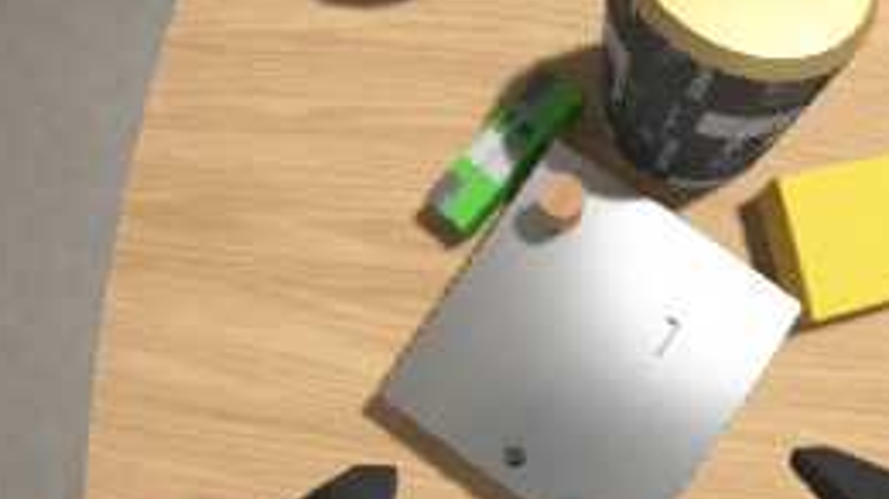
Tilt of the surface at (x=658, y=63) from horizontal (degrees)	90
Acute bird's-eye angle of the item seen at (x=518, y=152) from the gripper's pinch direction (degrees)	48
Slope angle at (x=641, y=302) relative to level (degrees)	0
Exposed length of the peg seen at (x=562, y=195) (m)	0.021
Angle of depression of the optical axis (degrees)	76
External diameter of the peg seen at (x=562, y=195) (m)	0.014
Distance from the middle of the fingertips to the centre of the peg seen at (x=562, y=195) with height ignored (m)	0.067
